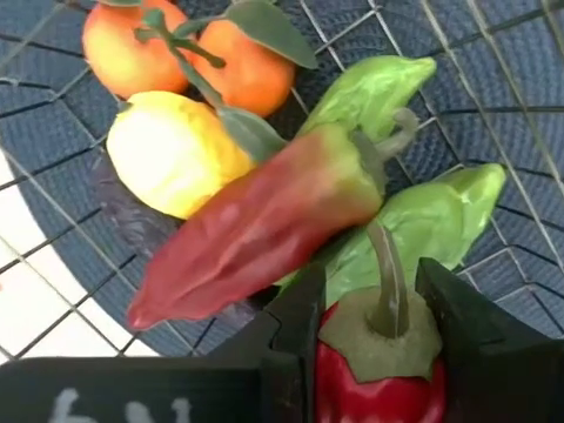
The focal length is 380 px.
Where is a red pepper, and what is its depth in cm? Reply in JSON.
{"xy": [310, 194], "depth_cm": 13.3}
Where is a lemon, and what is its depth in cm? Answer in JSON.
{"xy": [176, 156], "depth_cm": 15.2}
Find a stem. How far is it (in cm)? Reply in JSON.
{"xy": [388, 317], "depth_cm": 7.8}
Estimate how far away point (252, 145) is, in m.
0.15
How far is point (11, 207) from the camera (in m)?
0.22
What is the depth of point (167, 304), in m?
0.16
